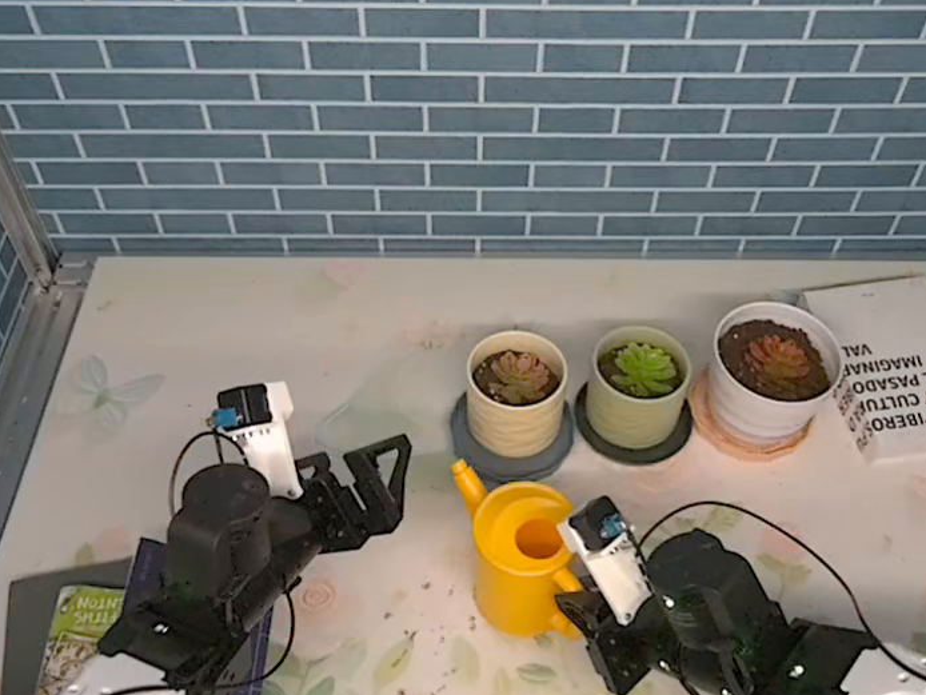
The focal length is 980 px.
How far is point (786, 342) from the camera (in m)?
1.018
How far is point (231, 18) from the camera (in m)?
1.016
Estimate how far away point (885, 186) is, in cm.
119.2
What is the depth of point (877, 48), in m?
1.055
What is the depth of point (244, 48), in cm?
103.8
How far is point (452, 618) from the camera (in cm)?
93.5
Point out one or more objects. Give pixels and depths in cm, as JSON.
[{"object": "white pot with red succulent", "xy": [775, 370], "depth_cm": 99.9}, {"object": "white book black text", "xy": [914, 384], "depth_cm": 106.2}, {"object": "pink saucer", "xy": [723, 442], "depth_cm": 104.8}, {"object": "green pot with succulent", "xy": [639, 375], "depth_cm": 101.9}, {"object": "dark green saucer", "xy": [585, 430], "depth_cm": 105.3}, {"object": "cream pot with succulent", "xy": [514, 380], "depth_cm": 101.0}]
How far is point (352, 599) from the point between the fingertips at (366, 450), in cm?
19.3
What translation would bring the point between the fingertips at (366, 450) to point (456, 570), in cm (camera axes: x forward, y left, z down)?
12.5, -7.5, 13.1
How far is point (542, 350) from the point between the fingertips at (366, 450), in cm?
27.0
